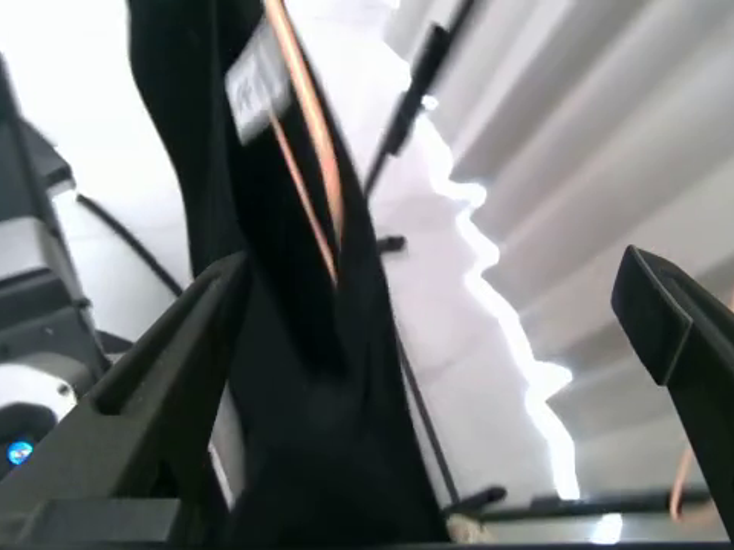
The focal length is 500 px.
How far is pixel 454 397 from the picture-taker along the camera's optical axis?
126.0cm

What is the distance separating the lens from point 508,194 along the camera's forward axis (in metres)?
1.410

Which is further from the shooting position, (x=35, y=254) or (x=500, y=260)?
(x=500, y=260)

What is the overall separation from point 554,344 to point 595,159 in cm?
49.4

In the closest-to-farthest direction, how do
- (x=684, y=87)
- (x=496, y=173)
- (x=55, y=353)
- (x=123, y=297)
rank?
(x=55, y=353) → (x=684, y=87) → (x=123, y=297) → (x=496, y=173)

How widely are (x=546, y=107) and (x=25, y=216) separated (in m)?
1.137

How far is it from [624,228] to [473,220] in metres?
0.510

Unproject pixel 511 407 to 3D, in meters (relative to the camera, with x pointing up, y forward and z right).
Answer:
(-0.346, 1.278, 0.379)

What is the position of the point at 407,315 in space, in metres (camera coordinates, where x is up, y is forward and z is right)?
(-0.107, 1.321, 0.109)

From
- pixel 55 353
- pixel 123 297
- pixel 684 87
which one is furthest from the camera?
pixel 123 297

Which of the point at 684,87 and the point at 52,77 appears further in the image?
the point at 52,77

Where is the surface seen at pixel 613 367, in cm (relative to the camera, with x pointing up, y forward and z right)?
(-21.7, 113.0, 58.0)

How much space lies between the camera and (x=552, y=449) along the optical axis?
124.7 centimetres

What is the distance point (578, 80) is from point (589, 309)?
542 millimetres

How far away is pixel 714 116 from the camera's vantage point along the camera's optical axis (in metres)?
0.833

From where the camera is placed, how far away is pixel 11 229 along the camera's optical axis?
0.438 meters

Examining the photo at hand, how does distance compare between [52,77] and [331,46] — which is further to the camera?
[331,46]

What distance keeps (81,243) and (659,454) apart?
139.9cm

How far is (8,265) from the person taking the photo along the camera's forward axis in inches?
16.73

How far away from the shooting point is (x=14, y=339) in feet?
1.375

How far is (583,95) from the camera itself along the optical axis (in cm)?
110.9

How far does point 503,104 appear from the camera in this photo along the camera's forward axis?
133.2 cm

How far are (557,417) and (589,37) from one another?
0.931m
